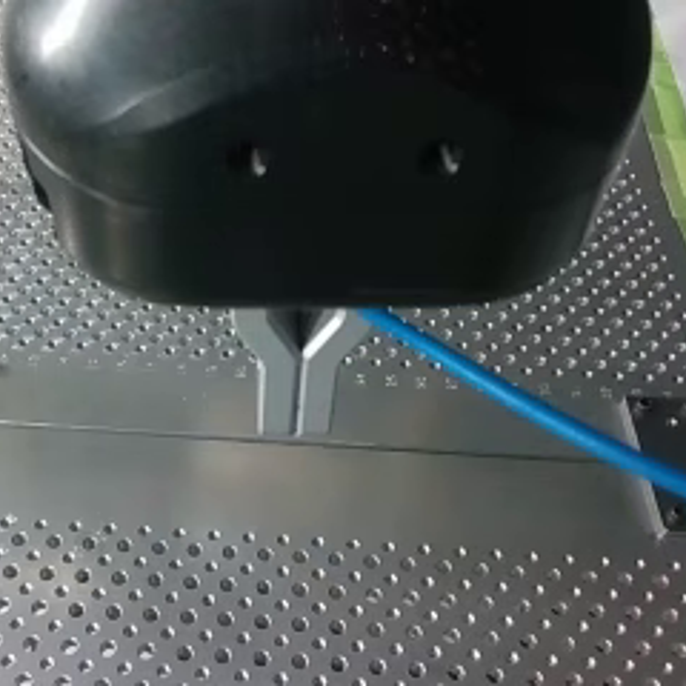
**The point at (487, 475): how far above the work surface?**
Its height is 0.0 centimeters.

